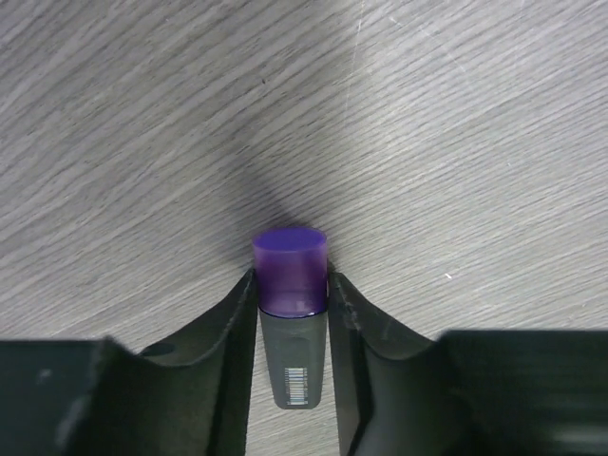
which farther point (416, 304) vs point (331, 348)	Point (416, 304)
camera-to-point (273, 96) distance	11.2 centimeters
point (550, 310)–point (416, 304) distance	6.4 centimeters
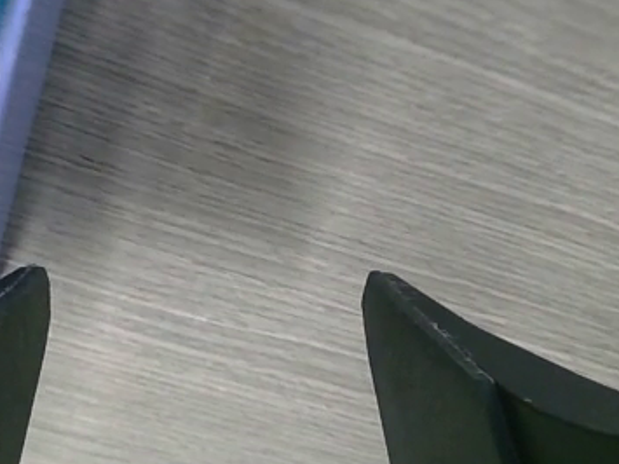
camera-to-point (360, 124) distance	20.0 centimeters
point (584, 234)–point (360, 124) distance	8.1 centimeters
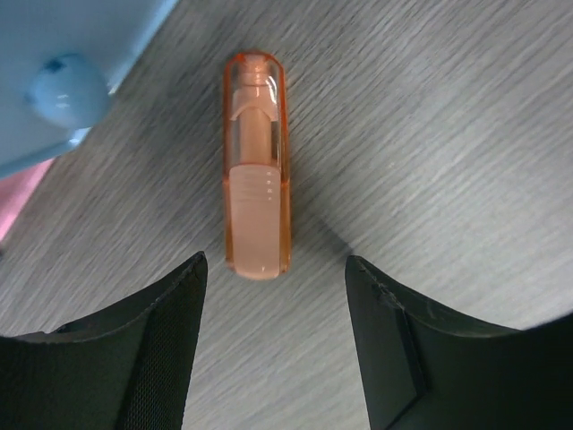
camera-to-point (346, 155) distance	13.4 centimeters
point (547, 290)–point (237, 342) distance	14.6 centimeters
